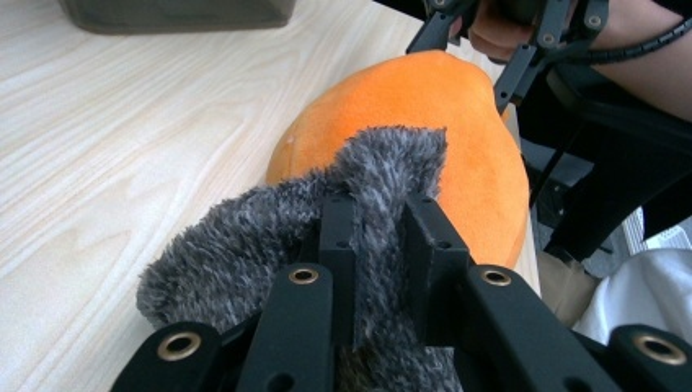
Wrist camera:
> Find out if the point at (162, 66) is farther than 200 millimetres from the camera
Yes.
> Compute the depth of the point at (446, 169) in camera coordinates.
13.5 centimetres.
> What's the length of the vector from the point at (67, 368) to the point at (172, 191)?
9.6 centimetres.
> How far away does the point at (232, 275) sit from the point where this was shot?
9.7 centimetres.
